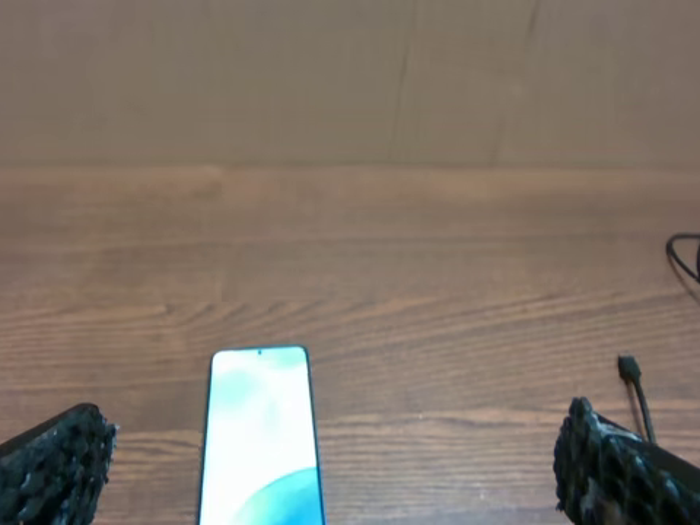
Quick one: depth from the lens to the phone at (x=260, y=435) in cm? 31.6 cm
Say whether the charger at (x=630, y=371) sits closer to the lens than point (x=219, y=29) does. Yes
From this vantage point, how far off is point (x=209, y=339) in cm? 38.7 cm
